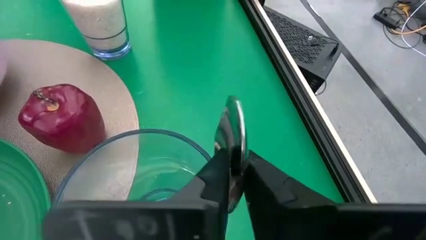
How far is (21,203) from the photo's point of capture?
219mm

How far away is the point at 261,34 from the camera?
0.401 meters

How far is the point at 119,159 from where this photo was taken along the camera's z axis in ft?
0.416

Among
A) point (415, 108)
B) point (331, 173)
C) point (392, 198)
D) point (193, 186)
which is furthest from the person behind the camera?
point (415, 108)

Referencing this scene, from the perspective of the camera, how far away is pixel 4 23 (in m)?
0.361

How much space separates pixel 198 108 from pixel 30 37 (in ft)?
1.003

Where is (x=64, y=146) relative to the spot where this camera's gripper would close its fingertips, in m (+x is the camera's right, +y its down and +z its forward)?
(-0.167, 0.006, 0.113)

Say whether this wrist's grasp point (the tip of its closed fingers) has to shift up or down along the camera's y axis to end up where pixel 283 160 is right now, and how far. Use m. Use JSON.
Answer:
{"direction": "down", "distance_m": 0.033}

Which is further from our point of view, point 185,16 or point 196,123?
point 185,16

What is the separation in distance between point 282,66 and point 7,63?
0.421 metres

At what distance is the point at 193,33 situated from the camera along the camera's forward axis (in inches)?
15.68

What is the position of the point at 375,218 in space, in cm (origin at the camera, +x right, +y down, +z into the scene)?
(2.5, 1.5, 3.4)

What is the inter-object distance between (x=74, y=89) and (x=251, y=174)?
0.210 metres

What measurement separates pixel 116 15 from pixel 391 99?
6.189 feet

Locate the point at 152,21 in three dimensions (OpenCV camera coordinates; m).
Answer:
(-0.118, -0.188, 0.404)

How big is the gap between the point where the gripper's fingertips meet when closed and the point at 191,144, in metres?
0.032

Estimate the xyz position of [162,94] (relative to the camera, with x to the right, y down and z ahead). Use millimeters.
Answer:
(-79, -42, 323)

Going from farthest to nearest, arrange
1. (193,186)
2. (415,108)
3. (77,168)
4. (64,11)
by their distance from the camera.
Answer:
(415,108) > (64,11) > (77,168) > (193,186)

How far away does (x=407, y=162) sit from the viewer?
51.26 inches

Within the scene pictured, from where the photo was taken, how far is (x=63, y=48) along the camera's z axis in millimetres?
346

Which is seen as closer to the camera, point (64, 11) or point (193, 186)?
point (193, 186)

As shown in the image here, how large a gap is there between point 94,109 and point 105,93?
9.1cm

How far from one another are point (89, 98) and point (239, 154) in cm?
19.7

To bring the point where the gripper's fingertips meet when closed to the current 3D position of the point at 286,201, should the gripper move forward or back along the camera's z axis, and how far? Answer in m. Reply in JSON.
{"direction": "back", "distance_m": 0.050}

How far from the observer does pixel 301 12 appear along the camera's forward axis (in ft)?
6.573

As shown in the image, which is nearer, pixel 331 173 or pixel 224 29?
pixel 331 173

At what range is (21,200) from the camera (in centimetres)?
22.0
